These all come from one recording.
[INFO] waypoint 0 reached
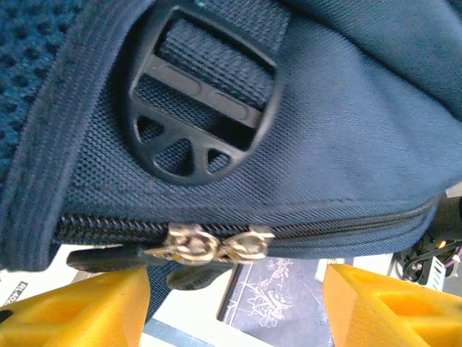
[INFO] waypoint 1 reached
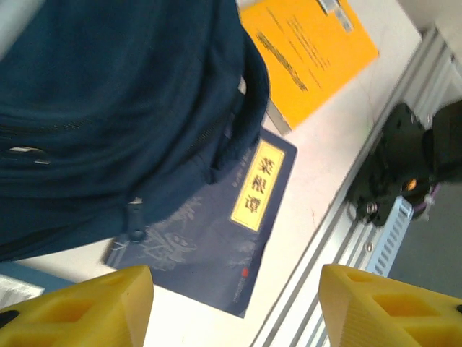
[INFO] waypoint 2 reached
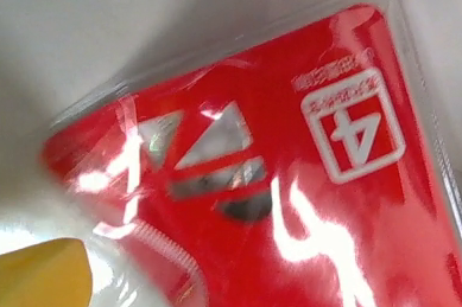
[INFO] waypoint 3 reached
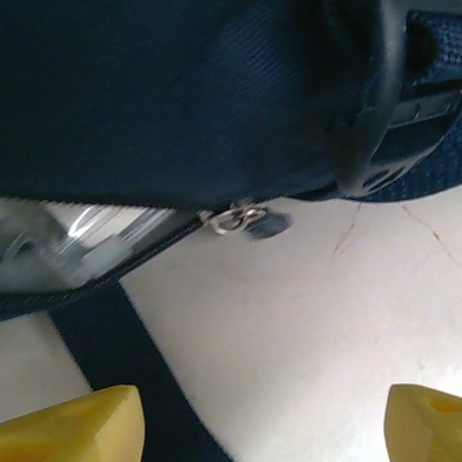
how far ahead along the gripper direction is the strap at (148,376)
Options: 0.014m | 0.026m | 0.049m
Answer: 0.049m
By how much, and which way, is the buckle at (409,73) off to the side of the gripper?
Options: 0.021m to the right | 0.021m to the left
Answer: 0.021m to the right
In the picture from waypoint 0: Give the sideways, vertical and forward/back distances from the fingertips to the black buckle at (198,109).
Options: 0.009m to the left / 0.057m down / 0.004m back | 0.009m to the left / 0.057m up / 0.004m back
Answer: 0.009m to the left / 0.057m up / 0.004m back
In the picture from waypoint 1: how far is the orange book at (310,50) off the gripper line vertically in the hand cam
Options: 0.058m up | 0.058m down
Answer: 0.058m up
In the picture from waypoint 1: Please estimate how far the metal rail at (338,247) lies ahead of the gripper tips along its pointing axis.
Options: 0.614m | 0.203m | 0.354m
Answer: 0.203m
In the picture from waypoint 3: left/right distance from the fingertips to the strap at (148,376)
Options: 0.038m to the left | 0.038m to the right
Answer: 0.038m to the left
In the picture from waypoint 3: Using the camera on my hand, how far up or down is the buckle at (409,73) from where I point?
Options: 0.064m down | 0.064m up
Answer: 0.064m up
